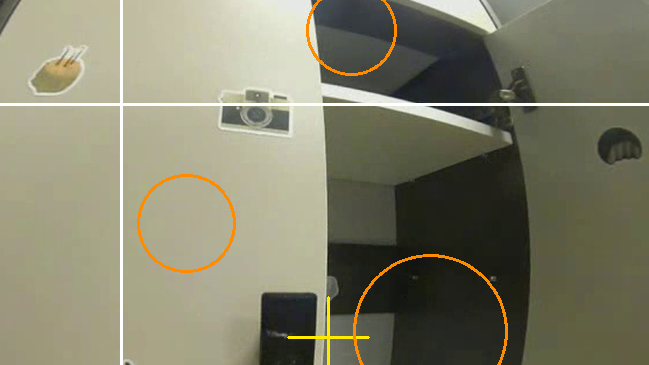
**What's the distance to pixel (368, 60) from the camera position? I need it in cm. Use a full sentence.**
Pixel (368, 60) is at a depth of 52.1 cm.

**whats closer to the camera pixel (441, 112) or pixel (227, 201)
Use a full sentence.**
Looking at pixel (441, 112) and pixel (227, 201), what sits nearer the lens is pixel (227, 201).

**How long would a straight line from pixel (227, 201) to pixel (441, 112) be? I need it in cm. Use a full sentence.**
Measured in 3D, the distance from pixel (227, 201) to pixel (441, 112) is 25.4 cm.

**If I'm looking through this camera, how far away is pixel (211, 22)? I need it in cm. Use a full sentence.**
The depth of pixel (211, 22) is 26.3 cm.

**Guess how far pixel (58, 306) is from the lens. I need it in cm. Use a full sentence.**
The camera's distance to pixel (58, 306) comes out to 16.5 cm.

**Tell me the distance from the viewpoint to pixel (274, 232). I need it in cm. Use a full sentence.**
Pixel (274, 232) appears at a camera distance of 22.8 cm.

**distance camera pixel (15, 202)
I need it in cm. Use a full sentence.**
In this image, the depth of pixel (15, 202) is roughly 17.2 cm.

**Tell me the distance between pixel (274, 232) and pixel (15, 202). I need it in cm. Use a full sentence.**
The segment joining pixel (274, 232) and pixel (15, 202) has a length of 16.7 cm.

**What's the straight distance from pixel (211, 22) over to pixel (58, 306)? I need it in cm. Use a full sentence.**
Pixel (211, 22) and pixel (58, 306) sit about 25.6 cm from each other.

